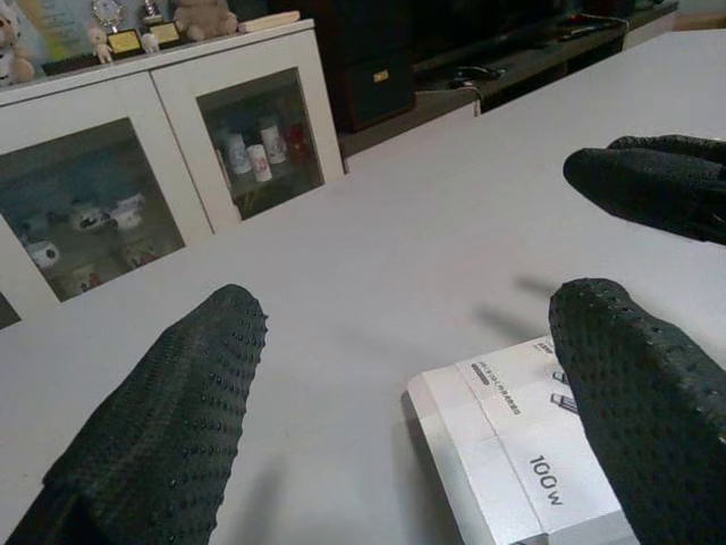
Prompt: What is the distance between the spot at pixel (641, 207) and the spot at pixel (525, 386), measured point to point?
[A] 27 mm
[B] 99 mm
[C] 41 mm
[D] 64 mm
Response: B

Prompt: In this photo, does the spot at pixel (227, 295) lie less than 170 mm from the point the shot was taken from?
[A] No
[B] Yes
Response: B

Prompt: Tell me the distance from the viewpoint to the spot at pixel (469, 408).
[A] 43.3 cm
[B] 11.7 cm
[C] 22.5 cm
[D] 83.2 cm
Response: C

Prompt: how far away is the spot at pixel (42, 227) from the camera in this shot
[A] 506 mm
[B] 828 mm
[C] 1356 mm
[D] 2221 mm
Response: B

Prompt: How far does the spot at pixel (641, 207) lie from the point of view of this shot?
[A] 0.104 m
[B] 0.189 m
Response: B

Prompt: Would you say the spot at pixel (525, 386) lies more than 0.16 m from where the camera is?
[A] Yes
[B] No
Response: A

